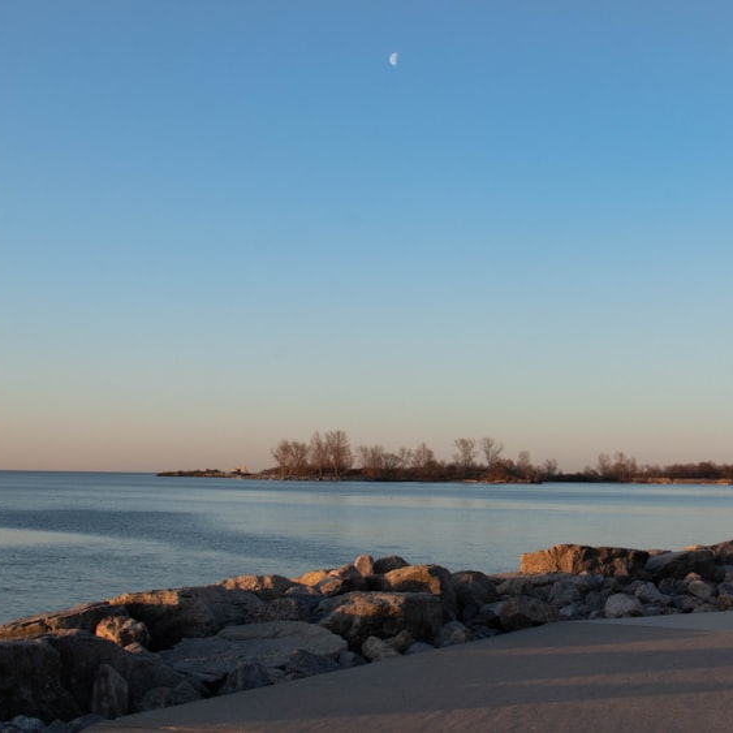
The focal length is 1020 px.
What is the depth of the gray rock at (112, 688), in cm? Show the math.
Opposite edges: (108, 664), (108, 718)
True size ≈ 34.6 cm
Size in the image = 718 - 664 = 54 px
Distance from the camera = focal length × true size / size in the image = 1020 × 34.6 / 54 = 653.6 cm
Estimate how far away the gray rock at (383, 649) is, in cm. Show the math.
Opposite edges: (360, 654), (396, 647)
True size ≈ 29.8 cm
Size in the image = √((396 - 360)² + (654 - 647)²) = 37 px
Distance from the camera = focal length × true size / size in the image = 1020 × 29.8 / 37 = 821.5 cm
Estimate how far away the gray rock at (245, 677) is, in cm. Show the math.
Opposite edges: (218, 690), (273, 679)
True size ≈ 38.9 cm
Size in the image = √((273 - 218)² + (690 - 679)²) = 56 px
Distance from the camera = focal length × true size / size in the image = 1020 × 38.9 / 56 = 708.5 cm
